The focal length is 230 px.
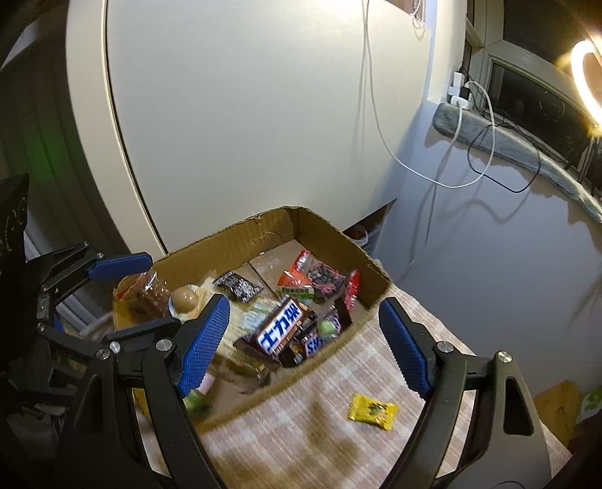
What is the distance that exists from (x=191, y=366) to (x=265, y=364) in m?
0.105

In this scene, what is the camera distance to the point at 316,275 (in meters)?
0.255

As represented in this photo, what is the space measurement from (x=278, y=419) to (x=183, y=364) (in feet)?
0.537

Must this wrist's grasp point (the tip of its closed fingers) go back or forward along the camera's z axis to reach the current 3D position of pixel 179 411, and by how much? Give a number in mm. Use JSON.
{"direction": "back", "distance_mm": 86}

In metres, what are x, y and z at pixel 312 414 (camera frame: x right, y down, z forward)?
(0.009, 0.168, 0.171)

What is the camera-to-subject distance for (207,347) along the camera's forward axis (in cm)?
8.4

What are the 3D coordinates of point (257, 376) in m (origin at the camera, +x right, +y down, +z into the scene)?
(-0.040, 0.124, 0.176)

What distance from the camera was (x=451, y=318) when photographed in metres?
0.652

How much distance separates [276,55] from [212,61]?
79 millimetres

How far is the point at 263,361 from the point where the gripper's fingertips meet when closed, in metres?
0.074

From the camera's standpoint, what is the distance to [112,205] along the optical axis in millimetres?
178

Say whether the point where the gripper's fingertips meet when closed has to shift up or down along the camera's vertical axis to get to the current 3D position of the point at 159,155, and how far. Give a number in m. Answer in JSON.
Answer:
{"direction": "up", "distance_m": 0.121}

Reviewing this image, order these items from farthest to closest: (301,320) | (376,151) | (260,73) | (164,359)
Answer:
(376,151), (260,73), (301,320), (164,359)

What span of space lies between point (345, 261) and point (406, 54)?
1.459 ft

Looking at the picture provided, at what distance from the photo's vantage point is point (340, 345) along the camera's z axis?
21.7 centimetres

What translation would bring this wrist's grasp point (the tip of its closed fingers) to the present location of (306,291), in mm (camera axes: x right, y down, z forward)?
(3, 22, 114)

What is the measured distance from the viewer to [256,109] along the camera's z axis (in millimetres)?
242

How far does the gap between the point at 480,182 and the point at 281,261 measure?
1.705ft

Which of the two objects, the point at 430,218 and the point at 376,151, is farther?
the point at 430,218

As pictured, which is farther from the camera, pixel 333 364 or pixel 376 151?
pixel 376 151

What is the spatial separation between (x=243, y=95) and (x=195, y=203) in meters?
0.141

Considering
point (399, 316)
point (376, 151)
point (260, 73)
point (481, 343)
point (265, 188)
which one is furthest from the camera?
point (481, 343)

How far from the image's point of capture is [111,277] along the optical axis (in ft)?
0.461

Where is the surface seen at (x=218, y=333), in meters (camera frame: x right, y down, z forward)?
(-0.040, 0.045, 0.097)

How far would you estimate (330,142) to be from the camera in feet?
1.175

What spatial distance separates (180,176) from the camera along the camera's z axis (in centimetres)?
22.9

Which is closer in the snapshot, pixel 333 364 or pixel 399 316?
pixel 399 316
